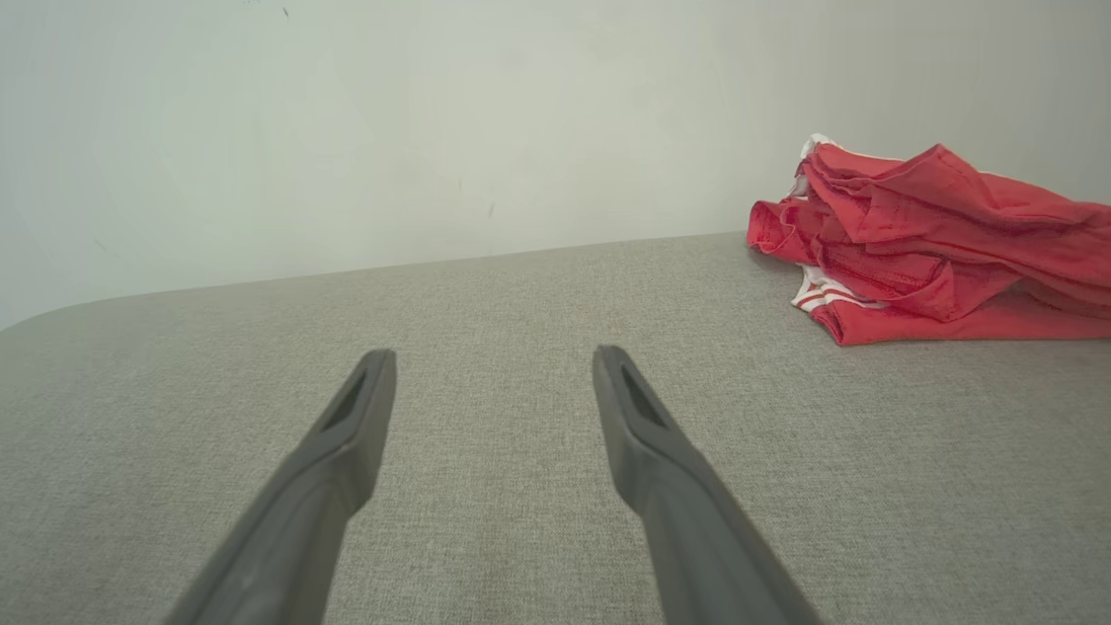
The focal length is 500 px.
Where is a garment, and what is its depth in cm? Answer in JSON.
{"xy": [957, 251], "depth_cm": 25.6}
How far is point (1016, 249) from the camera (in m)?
0.247
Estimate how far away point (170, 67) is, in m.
0.587
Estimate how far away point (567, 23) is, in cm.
52.8
